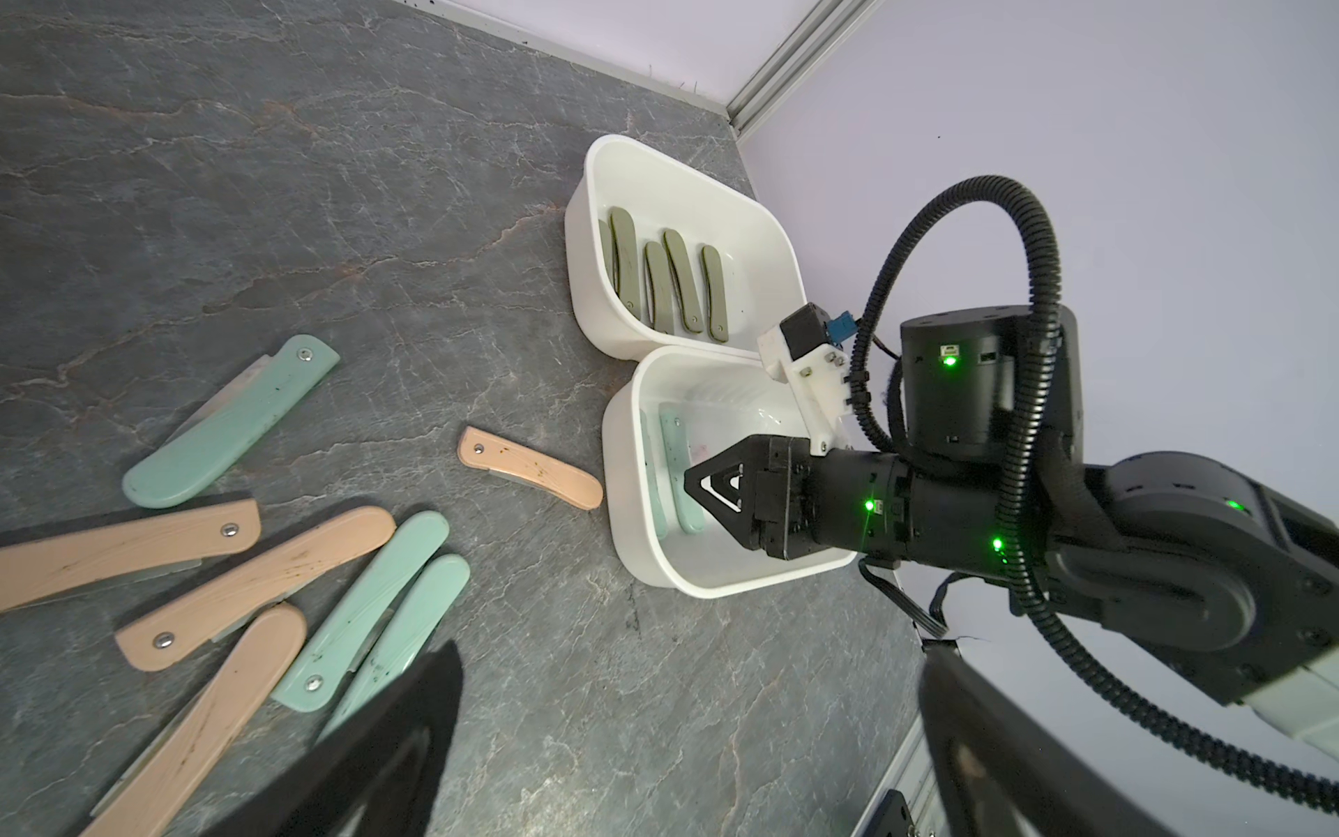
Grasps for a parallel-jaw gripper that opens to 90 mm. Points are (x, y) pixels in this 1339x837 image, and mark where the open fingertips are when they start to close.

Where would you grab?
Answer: [[523, 504], [540, 442]]

